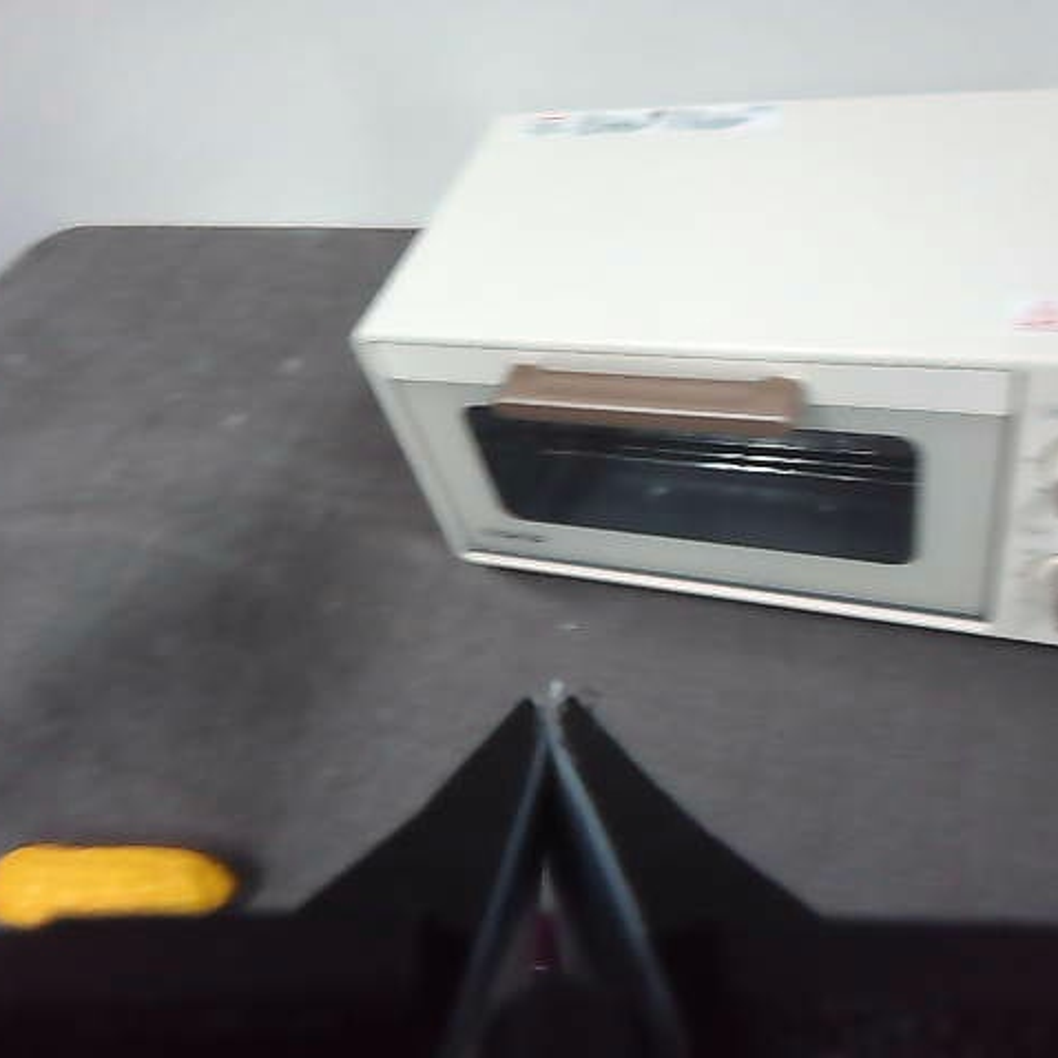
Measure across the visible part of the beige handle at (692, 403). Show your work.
Real size ≈ 13.0 cm
Endpoints: (499, 395), (800, 408)
Size in pixels = √((800 - 499)² + (408 - 395)²) = 301 px
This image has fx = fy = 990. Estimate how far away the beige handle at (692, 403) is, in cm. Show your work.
Distance = focal length · real size / size in pixels = 990 · 13.0 / 301 = 42.8 cm
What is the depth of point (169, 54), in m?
0.86
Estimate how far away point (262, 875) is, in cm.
52.4
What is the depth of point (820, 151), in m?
0.49
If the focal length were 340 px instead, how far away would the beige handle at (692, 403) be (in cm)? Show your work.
Distance = focal length · real size / size in pixels = 340 · 13.0 / 301 = 14.7 cm
